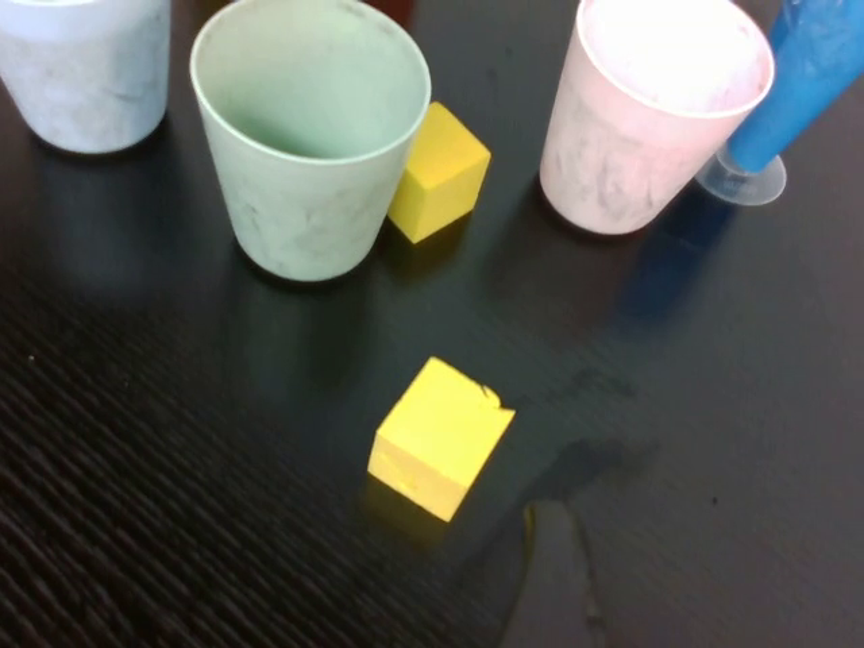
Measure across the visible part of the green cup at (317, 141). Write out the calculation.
Actual size ≈ 7.0 cm
Endpoints: (208, 141), (413, 141)
Size in pixels = 413 − 208 = 205 px
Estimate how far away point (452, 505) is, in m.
0.288
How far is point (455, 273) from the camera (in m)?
0.362
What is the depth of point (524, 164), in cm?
40.3
